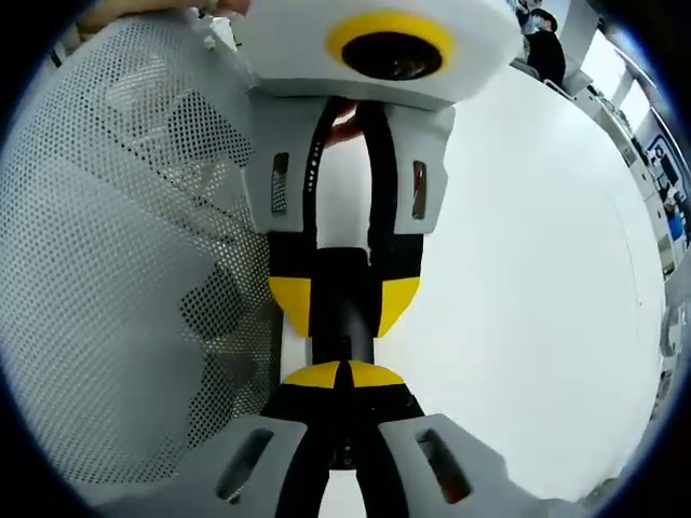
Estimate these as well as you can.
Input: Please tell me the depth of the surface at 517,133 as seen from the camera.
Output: 8.7 in.
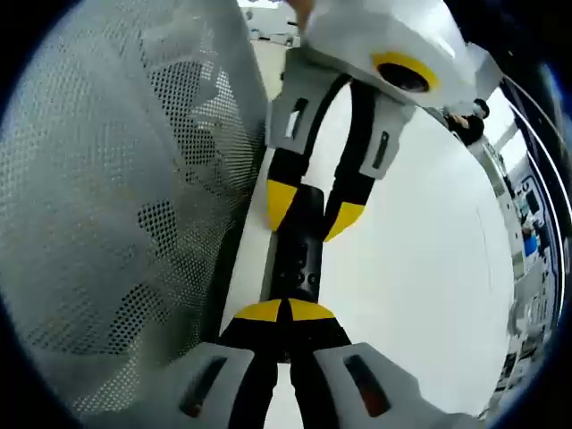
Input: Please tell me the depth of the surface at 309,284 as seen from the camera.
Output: 5.3 in.
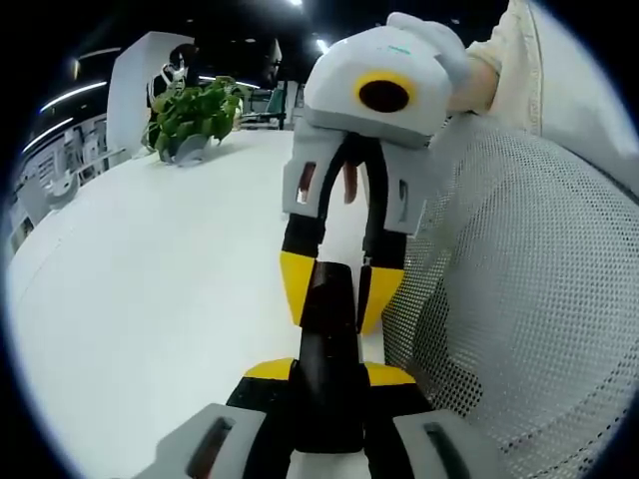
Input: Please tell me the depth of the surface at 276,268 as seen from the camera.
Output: 7.8 in.
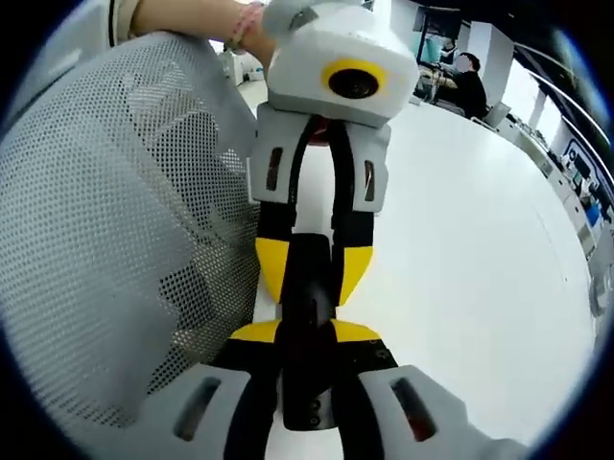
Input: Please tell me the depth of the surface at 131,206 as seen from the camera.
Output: 4.0 in.
